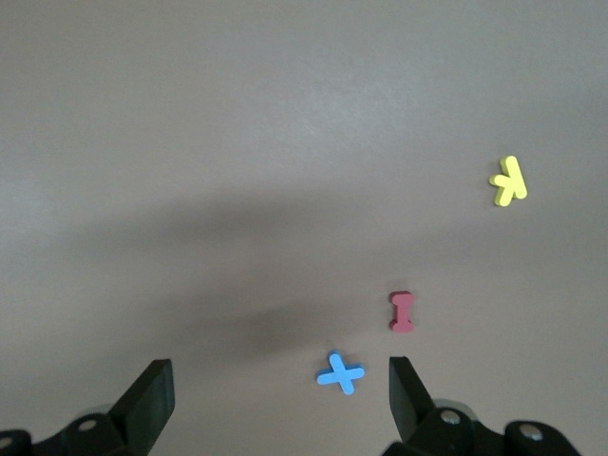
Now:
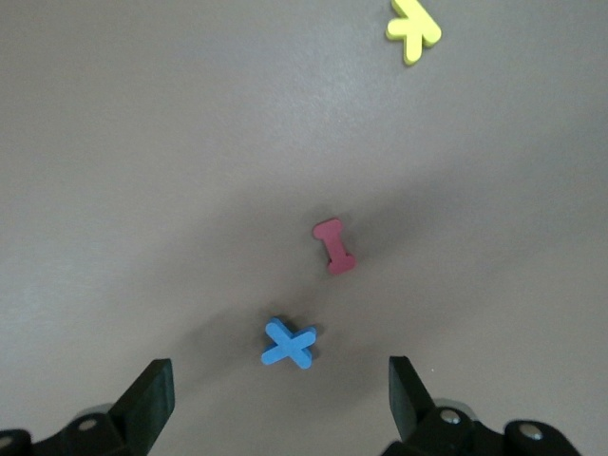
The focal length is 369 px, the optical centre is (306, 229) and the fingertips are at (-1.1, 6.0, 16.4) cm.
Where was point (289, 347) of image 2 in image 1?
[342, 375]
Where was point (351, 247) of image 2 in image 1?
[415, 317]
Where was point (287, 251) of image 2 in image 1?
[364, 304]
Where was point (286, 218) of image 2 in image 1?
[372, 280]
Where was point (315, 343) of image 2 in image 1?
[362, 378]
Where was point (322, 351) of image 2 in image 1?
[363, 385]
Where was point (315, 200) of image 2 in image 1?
[398, 275]
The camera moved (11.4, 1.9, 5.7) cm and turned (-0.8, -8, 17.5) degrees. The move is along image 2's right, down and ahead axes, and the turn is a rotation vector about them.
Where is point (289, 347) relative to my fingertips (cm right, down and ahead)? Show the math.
Same point in image 1: (342, 375)
Lens distortion: small
Corrected for the turn = (342, 375) rotated by (0.8, 8, -17.5) degrees = (437, 348)
Parallax in x = 437 - 289 = 148 px
Pixels from centre = 437 - 306 = 131 px
Depth = (focal length * move right - pixels from centre * move ahead) / parallax = (369 * 11.4 - 131 * 5.7) / 148 = (4206.6 - 746.7) / 148 = 3459.9 / 148 = 23.4 cm
Right of the camera = (x - centre x) * depth / focal length = (289 - 306) * 23.4 / 369 = -1.1 cm
Down from the camera = (y - centre y) * depth / focal length = (347 - 229) * 23.4 / 369 = 7.5 cm
From the fingertips = (right, down, depth) - fingertips = (-1.1, 7.5, 23.4) - (-1.1, 6.0, 16.4) = (0.0, 1.5, 7.0) cm
Between the fingers? no
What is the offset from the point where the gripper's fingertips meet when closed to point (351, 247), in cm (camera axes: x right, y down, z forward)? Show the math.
Same point in image 1: (415, 317)
Lens distortion: small
Corrected for the turn = (415, 317) rotated by (0.8, 8, -17.5) degrees = (495, 270)
Parallax in x = 495 - 351 = 144 px
Pixels from centre = 495 - 306 = 189 px
Depth = (focal length * move right - pixels from centre * move ahead) / parallax = (369 * 11.4 - 189 * 5.7) / 144 = (4206.6 - 1077.3) / 144 = 3129.3 / 144 = 21.7 cm
Right of the camera = (x - centre x) * depth / focal length = (351 - 306) * 21.7 / 369 = 2.6 cm
Down from the camera = (y - centre y) * depth / focal length = (247 - 229) * 21.7 / 369 = 1.1 cm
From the fingertips = (right, down, depth) - fingertips = (2.6, 1.1, 21.7) - (-1.1, 6.0, 16.4) = (3.7, -4.9, 5.3) cm
Between the fingers? no
